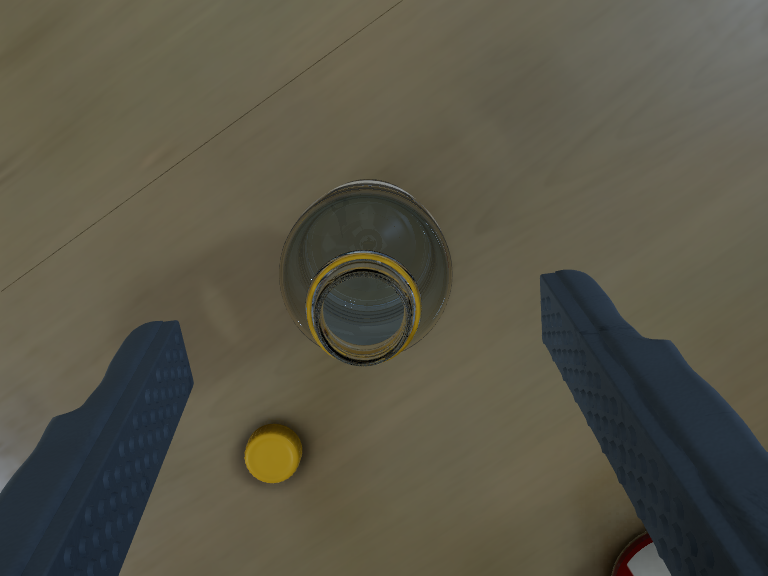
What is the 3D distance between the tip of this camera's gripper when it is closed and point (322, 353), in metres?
0.25

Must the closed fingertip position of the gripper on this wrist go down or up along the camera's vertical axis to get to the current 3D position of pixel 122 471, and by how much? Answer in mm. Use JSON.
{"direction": "down", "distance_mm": 20}

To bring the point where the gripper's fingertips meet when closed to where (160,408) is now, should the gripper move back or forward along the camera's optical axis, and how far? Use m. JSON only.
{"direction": "back", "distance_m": 0.024}

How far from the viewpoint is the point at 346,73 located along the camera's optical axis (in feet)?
1.27

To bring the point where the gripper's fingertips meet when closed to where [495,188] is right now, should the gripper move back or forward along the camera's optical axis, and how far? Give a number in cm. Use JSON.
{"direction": "forward", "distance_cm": 23.0}

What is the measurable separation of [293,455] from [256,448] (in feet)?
0.07

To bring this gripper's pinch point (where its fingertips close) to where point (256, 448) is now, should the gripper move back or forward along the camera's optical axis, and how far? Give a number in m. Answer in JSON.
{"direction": "forward", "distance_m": 0.239}

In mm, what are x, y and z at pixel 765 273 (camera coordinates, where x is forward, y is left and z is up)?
(407, -211, 8)

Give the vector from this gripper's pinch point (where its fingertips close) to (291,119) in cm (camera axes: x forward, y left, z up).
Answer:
(22.2, 4.4, 9.9)

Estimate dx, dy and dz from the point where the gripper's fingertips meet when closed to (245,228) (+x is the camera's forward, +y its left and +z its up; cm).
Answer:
(23.1, 7.1, 4.2)

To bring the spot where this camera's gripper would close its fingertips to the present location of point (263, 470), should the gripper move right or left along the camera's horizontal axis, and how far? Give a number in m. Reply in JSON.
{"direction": "left", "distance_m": 0.062}

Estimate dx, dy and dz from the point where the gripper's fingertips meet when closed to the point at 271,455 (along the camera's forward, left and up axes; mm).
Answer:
(240, 58, -84)

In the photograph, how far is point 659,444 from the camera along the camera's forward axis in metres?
0.10

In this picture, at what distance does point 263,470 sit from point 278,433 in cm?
2.3

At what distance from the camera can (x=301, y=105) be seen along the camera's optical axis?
0.39 m

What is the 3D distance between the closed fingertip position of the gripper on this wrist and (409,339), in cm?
3.8

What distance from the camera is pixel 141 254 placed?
401 mm

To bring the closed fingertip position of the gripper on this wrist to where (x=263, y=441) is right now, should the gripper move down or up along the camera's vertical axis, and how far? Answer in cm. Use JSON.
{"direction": "down", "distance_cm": 7.5}

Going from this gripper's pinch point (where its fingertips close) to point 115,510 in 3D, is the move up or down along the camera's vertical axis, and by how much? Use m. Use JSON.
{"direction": "down", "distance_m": 0.026}
